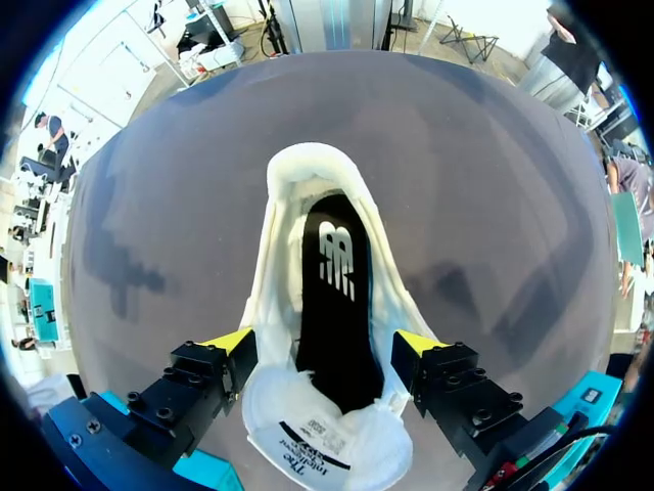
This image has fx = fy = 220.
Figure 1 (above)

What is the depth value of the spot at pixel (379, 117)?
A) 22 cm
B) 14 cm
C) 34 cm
A) 22 cm
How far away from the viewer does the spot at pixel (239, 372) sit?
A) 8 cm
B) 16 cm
A) 8 cm
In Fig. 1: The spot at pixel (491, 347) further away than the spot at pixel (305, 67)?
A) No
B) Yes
A) No
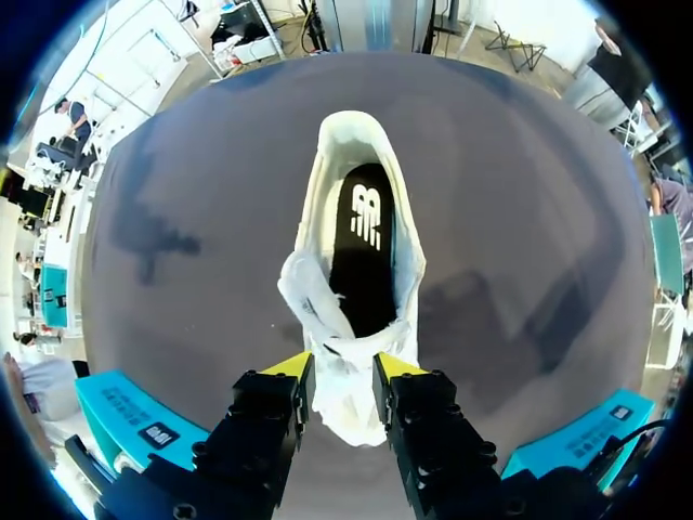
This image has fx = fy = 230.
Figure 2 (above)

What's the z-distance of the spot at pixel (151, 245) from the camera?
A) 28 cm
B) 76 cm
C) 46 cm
A) 28 cm
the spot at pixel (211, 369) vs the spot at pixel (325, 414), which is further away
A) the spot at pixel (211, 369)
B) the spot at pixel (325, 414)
A) the spot at pixel (211, 369)
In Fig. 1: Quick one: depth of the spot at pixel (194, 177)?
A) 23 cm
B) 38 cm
A) 23 cm
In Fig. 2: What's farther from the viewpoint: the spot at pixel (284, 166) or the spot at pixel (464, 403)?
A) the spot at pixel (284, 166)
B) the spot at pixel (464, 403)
A) the spot at pixel (284, 166)
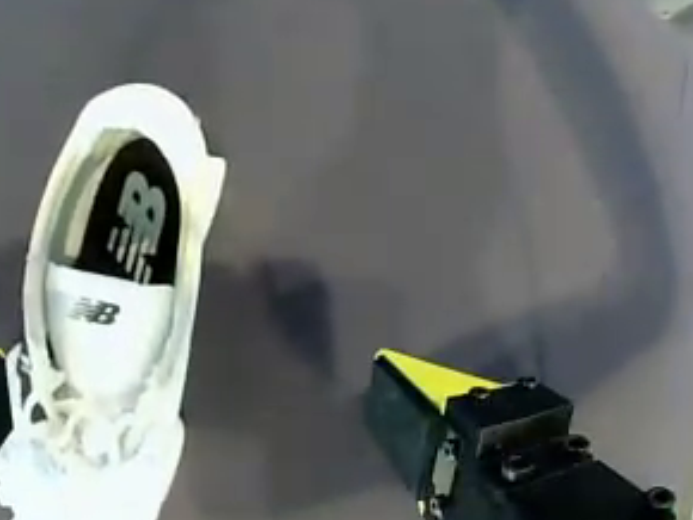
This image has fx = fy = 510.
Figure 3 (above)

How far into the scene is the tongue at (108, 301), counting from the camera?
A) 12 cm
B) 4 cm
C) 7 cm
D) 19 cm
D) 19 cm
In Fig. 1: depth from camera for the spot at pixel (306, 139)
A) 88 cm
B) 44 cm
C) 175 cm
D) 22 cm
D) 22 cm
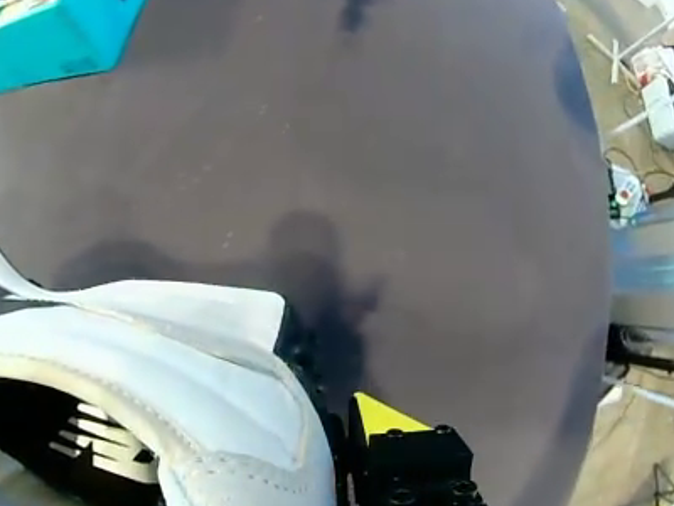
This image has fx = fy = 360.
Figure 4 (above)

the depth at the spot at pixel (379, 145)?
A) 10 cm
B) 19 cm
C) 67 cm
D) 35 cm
D) 35 cm
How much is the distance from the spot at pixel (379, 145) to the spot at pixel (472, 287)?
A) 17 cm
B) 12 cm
A) 17 cm
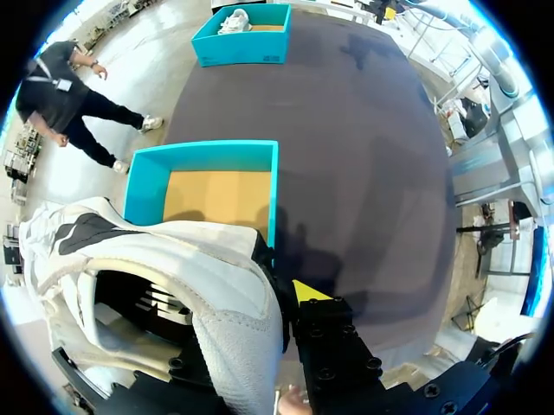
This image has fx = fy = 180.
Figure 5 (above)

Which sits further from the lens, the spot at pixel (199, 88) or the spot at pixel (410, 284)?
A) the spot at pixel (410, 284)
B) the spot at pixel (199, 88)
B) the spot at pixel (199, 88)
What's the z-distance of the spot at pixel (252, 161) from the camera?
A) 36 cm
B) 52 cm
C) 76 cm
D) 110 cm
A) 36 cm
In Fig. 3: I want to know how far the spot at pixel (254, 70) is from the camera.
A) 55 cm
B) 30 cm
B) 30 cm
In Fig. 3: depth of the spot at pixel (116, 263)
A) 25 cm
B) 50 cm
A) 25 cm
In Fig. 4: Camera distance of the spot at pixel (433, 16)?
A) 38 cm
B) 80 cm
A) 38 cm
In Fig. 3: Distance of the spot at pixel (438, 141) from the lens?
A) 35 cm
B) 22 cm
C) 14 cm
A) 35 cm
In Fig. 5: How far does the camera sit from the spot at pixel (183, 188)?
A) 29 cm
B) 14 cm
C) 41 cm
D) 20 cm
C) 41 cm
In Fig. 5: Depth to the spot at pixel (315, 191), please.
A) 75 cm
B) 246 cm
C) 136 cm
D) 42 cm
D) 42 cm
